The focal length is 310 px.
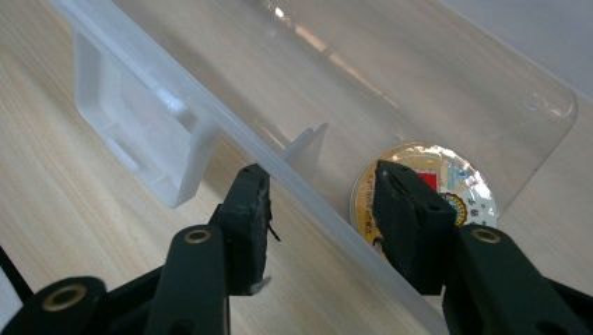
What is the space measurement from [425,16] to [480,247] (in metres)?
0.191

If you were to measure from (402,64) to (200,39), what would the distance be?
0.134 metres

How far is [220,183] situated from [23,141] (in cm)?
12.8

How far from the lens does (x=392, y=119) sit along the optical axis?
0.188m

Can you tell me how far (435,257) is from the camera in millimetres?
73

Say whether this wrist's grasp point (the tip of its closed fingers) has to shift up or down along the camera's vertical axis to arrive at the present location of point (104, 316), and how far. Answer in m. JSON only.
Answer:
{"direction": "down", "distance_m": 0.022}

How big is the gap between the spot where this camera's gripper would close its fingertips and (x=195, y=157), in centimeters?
4.6

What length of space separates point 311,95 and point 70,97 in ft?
0.508

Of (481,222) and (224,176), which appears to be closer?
(481,222)

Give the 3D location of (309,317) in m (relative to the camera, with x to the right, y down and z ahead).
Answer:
(0.007, 0.081, 0.162)

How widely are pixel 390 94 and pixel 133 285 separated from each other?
174 mm

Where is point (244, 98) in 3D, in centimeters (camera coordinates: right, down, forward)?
(-3.3, -4.4, 19.2)

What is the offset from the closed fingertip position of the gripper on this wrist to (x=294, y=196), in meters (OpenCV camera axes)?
(-0.010, 0.010, 0.061)

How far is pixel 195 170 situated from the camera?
11.5 cm

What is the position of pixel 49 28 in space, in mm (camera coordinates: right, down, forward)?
(-168, -95, 206)

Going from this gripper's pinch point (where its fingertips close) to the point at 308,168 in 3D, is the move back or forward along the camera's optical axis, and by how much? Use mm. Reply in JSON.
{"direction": "forward", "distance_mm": 69}

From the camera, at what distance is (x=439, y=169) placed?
152 millimetres

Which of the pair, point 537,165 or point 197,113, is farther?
point 537,165

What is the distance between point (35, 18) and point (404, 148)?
0.257 meters

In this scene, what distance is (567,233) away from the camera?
17.1 cm

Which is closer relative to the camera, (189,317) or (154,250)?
(189,317)

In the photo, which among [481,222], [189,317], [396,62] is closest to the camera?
[189,317]

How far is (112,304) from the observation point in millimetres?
61

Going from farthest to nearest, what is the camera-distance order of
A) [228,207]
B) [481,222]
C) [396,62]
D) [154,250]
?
[396,62] → [154,250] → [481,222] → [228,207]

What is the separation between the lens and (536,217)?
0.570ft

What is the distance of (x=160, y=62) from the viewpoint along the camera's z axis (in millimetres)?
94

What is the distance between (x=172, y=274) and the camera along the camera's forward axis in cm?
5.9
